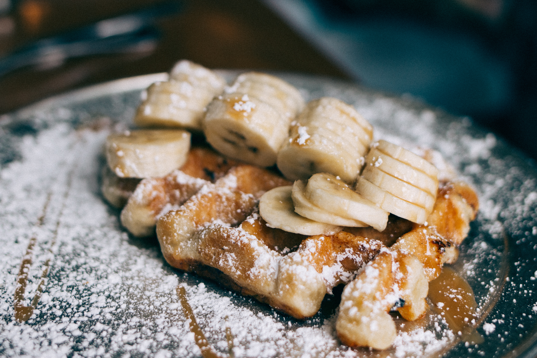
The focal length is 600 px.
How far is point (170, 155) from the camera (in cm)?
24.2
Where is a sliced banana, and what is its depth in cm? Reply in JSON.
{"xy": [253, 118], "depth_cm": 22.8}
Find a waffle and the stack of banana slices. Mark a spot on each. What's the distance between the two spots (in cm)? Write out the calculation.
Waffle: pixel (288, 255), depth ≈ 21.0 cm
Stack of banana slices: pixel (283, 143), depth ≈ 23.4 cm
Difference across the image ≈ 4.0 cm
Depth difference = 23.4 - 21.0 = 2.4 cm
Total distance = √(difference across the image² + depth difference²) = √(4.0² + 2.4²) = 4.7 cm
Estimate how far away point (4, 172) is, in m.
0.28
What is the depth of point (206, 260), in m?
0.22
